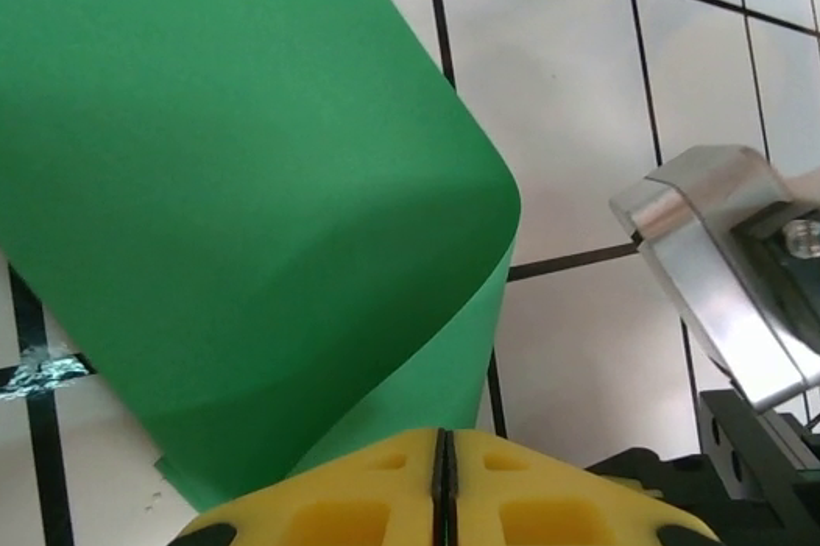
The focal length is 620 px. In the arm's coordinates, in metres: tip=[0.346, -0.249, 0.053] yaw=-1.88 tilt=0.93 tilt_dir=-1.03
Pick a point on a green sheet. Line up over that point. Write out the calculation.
Green sheet: pixel (203, 134)
Where the gripper would land: (305, 428)
Gap right in the picture ≈ -0.025 m
Gap up in the picture ≈ 0.057 m
Picture right, in the arm's axes = (cos(yaw), sin(yaw)) = (cos(-1.88), sin(-1.88)) = (-0.304, -0.953)
Picture up, in the arm's axes = (-sin(yaw), cos(yaw)) = (0.953, -0.304)
Move = gap right * picture right + gap up * picture up = -0.025 * (-0.304, -0.953) + 0.057 * (0.953, -0.304) = (0.062, 0.006) m
Goal = tip + move = (0.346, -0.249) + (0.062, 0.006) = (0.408, -0.243) m
Length of the move = sqrt(0.062^2 + 0.006^2) = 0.062 m
Already lined up (within 0.02 m)? 0.062 >= 0.02, so no
